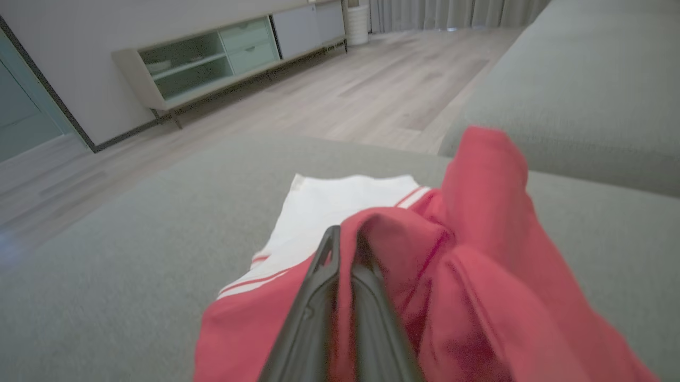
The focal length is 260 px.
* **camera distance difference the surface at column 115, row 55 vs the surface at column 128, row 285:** 4.3 ft
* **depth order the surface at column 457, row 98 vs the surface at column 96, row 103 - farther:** The surface at column 96, row 103
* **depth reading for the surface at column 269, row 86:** 7.2 ft
